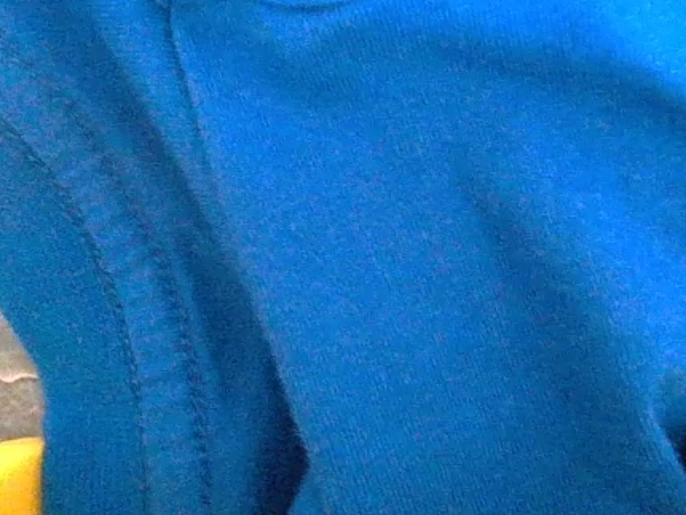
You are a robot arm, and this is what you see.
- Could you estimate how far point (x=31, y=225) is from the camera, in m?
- The depth is 0.085 meters.
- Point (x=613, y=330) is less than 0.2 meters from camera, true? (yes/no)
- Yes
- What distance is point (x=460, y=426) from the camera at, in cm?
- It's about 8.5 centimeters away.
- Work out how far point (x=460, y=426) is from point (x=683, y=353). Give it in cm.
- Roughly 3.3 centimeters.
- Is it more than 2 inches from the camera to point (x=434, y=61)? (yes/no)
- Yes
